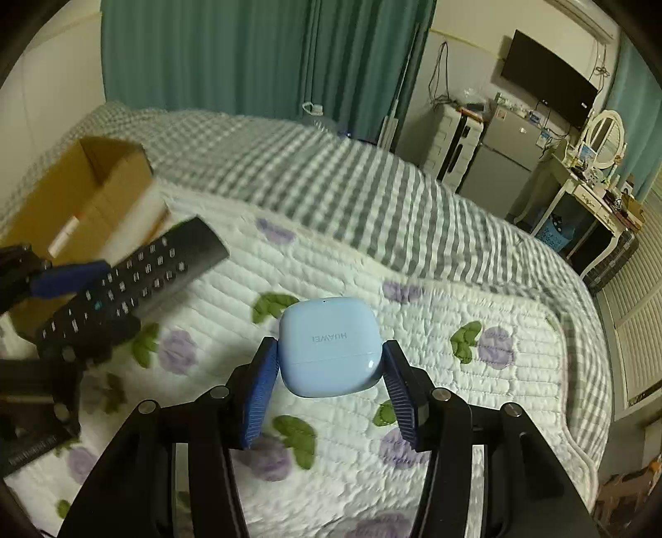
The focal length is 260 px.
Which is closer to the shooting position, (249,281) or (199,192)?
(249,281)

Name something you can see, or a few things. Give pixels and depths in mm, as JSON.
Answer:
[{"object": "quilt", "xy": [414, 331], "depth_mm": 234}, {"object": "pale blue earbud case", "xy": [329, 346], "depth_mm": 105}]

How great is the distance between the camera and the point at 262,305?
9.30 inches

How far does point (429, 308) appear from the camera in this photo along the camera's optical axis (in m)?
0.242

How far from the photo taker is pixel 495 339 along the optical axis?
213 millimetres

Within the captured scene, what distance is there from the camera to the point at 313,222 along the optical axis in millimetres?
265

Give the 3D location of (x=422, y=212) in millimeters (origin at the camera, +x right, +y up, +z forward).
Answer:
(121, 86, 314)

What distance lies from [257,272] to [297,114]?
89.62 inches

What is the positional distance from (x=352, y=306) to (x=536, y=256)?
0.388 metres

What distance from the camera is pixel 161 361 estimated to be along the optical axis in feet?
0.633

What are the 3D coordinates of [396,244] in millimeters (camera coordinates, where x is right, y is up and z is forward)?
(73, 37, 276)

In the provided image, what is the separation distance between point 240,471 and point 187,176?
0.354 m

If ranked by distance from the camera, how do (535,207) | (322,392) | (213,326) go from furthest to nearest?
(535,207)
(213,326)
(322,392)

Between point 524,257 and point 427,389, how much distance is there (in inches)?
14.18

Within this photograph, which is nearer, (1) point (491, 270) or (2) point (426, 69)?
(1) point (491, 270)

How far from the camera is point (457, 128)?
1.204m

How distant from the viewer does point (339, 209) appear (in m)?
0.284

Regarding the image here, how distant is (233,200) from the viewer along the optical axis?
26.8 centimetres
